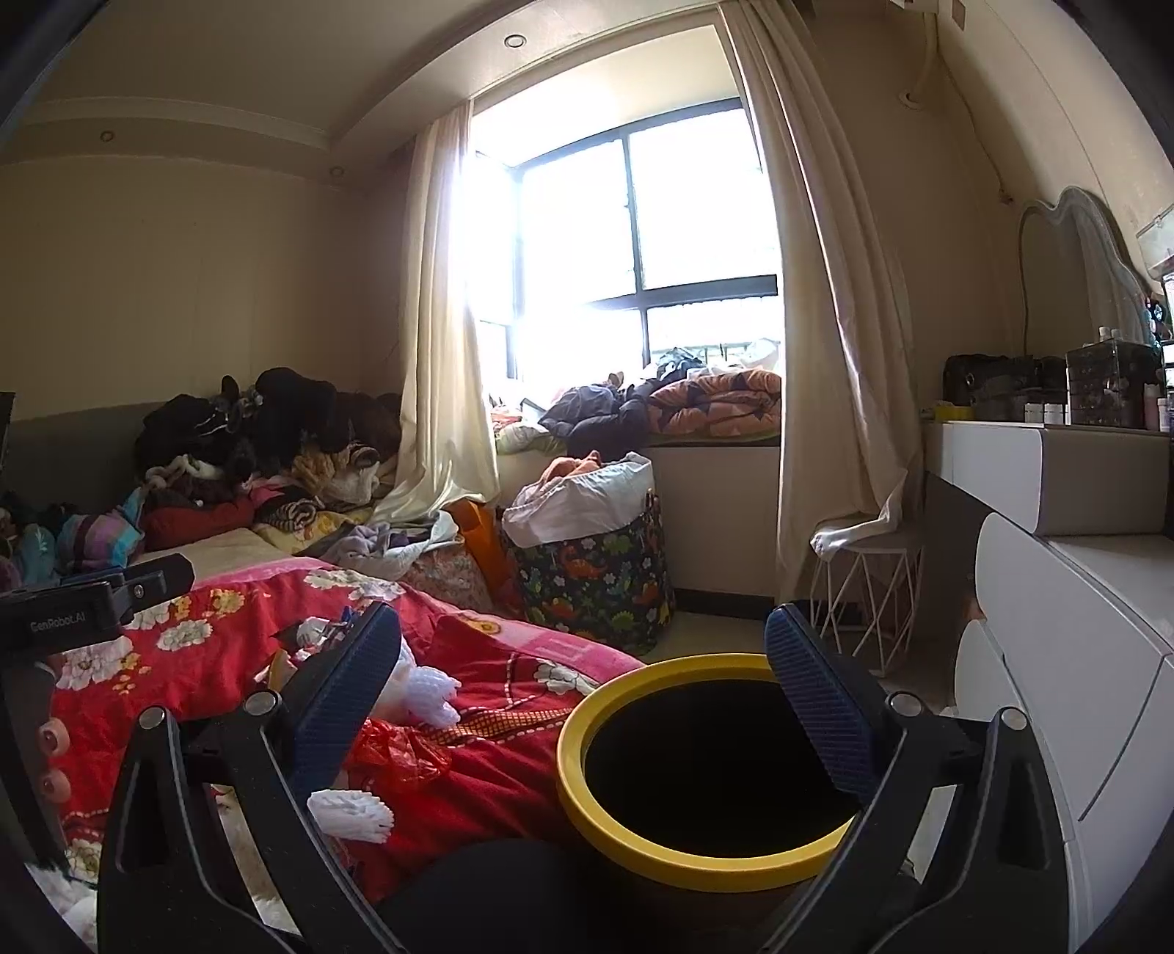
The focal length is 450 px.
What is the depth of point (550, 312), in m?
2.645
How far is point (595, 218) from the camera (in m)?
2.419
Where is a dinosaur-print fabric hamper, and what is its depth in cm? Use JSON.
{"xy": [605, 588], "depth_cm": 134.1}
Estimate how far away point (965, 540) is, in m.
1.028
